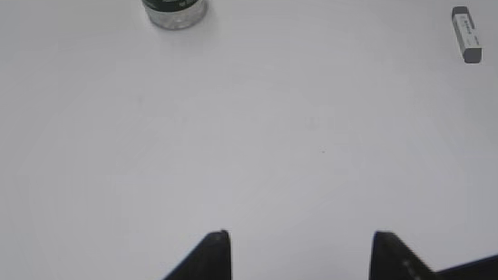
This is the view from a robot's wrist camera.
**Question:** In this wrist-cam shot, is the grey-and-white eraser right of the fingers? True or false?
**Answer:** True

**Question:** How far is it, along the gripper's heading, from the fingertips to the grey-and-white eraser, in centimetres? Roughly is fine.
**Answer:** 33 centimetres

